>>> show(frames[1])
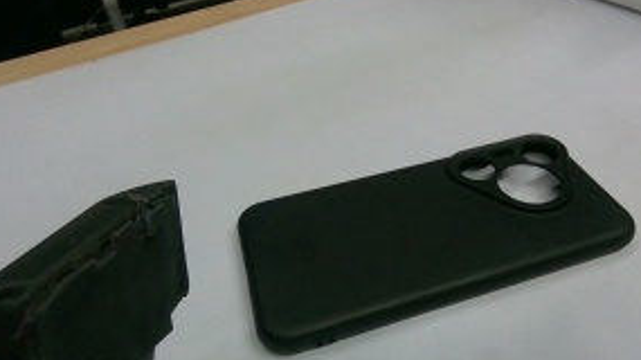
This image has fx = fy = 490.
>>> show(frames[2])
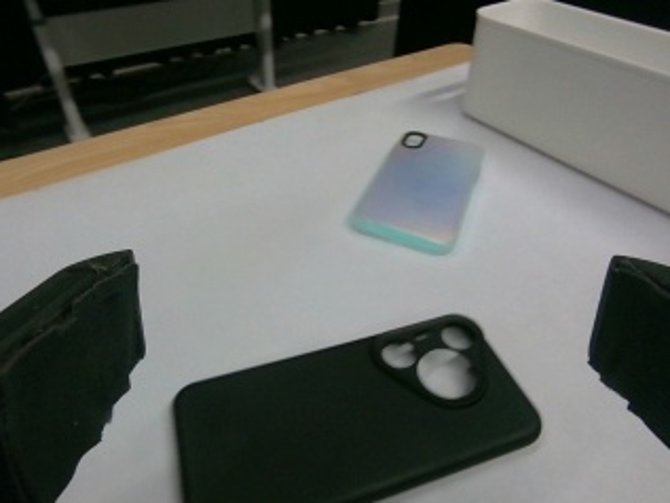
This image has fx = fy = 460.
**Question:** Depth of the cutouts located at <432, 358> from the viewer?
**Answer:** I'd say 23.5 cm.

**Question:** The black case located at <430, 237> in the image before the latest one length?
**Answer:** 16.0 cm or so.

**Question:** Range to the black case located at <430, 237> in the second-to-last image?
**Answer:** Approximately 20.2 cm.

